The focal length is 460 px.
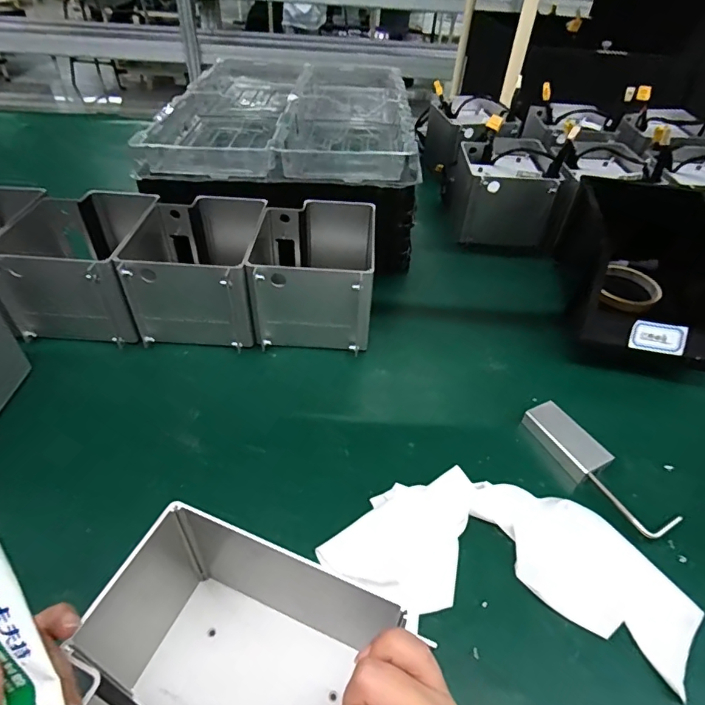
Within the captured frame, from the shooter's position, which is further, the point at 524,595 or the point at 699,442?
the point at 699,442

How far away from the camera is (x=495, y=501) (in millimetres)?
385

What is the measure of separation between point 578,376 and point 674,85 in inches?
32.41

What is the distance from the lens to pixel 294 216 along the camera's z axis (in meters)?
0.554

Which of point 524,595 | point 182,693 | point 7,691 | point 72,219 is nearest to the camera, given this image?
point 7,691

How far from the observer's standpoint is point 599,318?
0.485m

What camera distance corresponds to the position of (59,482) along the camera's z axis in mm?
391

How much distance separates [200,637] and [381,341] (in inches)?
13.07

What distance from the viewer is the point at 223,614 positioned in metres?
0.324

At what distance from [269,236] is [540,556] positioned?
44.3 centimetres

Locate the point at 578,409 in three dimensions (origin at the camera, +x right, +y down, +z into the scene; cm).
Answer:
(23.3, 5.9, 47.7)

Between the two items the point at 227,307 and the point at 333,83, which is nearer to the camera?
the point at 227,307

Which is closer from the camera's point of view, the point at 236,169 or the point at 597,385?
the point at 597,385

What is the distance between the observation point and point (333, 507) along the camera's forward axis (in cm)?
38.9

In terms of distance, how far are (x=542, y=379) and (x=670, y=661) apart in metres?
0.259

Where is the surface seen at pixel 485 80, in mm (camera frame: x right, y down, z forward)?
(399, -813, 1383)

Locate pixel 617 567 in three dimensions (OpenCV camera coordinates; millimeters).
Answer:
(203, 165, 356)

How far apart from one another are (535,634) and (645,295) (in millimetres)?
468

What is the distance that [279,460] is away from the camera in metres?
0.417

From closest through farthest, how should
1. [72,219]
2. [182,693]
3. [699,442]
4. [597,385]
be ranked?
[182,693], [699,442], [597,385], [72,219]

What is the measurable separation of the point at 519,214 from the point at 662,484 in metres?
0.407

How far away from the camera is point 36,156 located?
4.106ft

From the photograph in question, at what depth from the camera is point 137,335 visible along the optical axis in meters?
0.513
